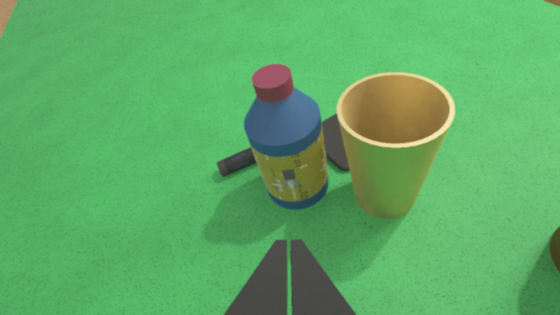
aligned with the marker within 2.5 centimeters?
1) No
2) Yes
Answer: 1
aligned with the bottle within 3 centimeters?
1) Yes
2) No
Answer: 1
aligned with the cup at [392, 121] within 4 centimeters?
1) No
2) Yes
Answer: 1
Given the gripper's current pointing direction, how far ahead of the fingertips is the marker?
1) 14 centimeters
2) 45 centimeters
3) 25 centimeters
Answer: 3
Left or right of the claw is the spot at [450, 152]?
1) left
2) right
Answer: 2
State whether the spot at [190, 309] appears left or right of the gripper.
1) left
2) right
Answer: 1
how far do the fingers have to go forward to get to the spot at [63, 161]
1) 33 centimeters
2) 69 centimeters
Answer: 1
